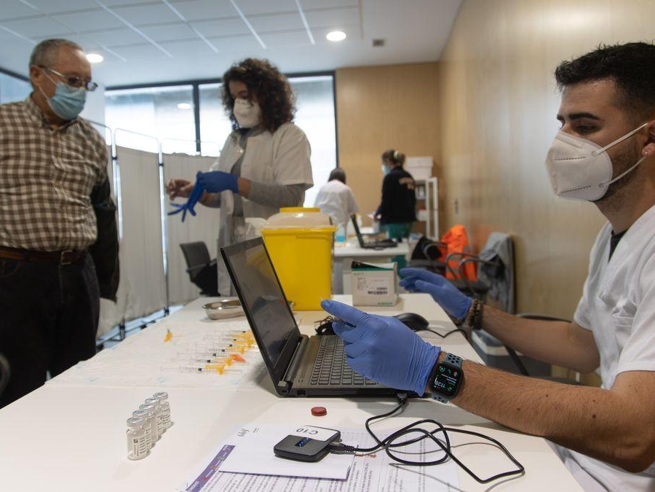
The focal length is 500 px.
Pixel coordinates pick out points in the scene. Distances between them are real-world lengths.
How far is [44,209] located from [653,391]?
1.80 metres

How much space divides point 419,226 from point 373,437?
636cm

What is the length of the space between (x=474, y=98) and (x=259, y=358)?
151 inches

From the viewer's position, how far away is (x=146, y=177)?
4424 millimetres

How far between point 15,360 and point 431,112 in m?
6.01

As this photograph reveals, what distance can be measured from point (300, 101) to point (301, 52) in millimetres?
1010

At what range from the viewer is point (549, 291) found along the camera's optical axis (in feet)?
8.50

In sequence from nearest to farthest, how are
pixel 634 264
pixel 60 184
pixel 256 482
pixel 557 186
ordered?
pixel 256 482, pixel 634 264, pixel 557 186, pixel 60 184

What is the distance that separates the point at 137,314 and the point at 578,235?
11.5ft

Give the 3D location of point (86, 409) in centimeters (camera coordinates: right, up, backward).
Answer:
(-43, -29, -87)

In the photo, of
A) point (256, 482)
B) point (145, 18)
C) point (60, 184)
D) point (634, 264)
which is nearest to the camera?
point (256, 482)

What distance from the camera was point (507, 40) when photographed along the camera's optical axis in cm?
322

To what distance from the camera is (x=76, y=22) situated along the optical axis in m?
4.56

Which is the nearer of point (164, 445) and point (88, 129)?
point (164, 445)

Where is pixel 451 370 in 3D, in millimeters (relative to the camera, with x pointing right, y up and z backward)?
(197, -198, -805)

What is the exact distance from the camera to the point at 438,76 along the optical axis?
6.69 metres

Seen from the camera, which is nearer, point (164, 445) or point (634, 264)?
point (164, 445)

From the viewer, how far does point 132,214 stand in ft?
14.0

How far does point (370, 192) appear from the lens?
6781 millimetres

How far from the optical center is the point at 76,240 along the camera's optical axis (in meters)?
1.81

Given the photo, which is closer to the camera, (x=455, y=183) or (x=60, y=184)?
(x=60, y=184)

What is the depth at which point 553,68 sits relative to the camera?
2384mm

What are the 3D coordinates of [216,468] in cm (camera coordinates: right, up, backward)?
(-15, -30, -66)
